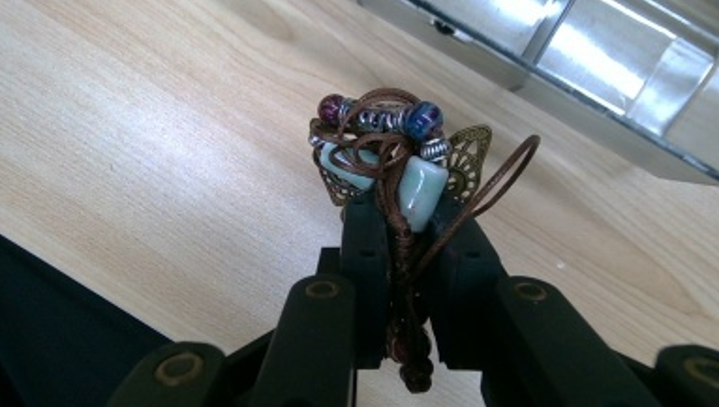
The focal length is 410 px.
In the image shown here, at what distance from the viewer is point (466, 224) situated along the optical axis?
0.090 m

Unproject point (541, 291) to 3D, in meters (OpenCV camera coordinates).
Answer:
(0.032, 0.015, 0.070)

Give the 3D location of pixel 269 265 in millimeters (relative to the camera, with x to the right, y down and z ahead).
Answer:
(-37, 26, 168)

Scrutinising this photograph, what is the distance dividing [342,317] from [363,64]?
0.382 feet

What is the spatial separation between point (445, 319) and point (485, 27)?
0.118 metres

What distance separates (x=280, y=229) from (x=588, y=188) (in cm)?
12.2

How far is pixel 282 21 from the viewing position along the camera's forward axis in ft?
0.515

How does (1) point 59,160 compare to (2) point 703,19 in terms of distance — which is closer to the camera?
(2) point 703,19

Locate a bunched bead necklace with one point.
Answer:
(389,162)

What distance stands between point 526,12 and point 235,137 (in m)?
0.120

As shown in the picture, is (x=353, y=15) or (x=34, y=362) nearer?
(x=353, y=15)

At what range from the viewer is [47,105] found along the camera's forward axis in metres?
0.169

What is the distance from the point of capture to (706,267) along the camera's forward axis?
155 millimetres

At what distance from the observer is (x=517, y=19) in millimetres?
149

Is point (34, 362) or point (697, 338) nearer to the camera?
point (697, 338)

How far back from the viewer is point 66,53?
16.5cm

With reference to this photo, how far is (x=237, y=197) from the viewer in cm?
16.6

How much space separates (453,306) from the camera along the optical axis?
7.7 cm
